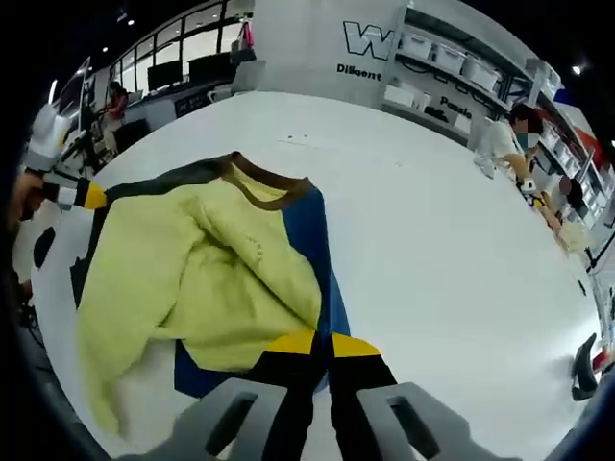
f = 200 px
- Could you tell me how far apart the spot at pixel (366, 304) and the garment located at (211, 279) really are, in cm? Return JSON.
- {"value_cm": 13.0}
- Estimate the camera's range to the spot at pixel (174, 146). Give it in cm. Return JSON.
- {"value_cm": 32.6}
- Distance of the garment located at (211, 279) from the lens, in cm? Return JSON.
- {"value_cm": 13.6}
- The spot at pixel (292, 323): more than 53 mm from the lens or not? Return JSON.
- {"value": true}
